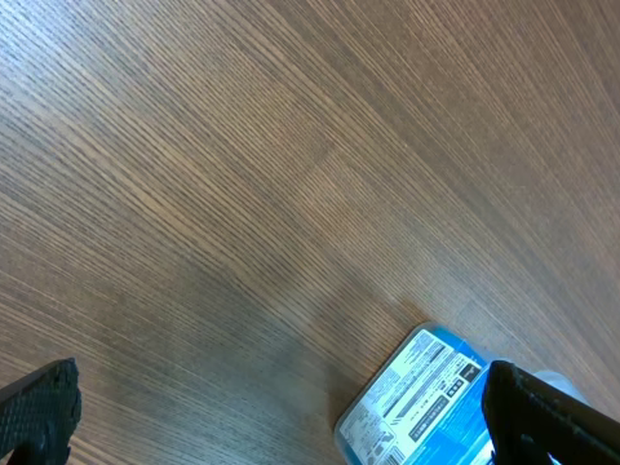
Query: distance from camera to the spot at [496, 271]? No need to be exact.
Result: ~32cm
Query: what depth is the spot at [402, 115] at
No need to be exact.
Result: ~26cm
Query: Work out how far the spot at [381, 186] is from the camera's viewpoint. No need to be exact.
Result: ~27cm
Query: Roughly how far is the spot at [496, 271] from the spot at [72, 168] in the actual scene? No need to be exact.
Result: ~29cm
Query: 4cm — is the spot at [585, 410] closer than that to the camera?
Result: No
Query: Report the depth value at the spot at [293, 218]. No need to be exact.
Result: ~25cm
